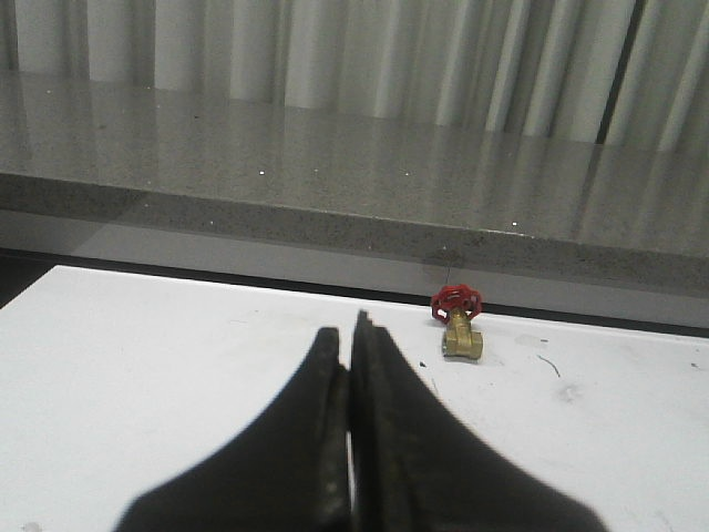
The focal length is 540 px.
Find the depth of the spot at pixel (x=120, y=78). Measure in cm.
115.7
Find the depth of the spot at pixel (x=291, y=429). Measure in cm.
7.9
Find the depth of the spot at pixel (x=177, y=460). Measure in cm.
35.7
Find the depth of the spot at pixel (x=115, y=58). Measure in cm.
113.5
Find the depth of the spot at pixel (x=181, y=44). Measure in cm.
111.3
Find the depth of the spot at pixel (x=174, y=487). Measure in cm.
6.2
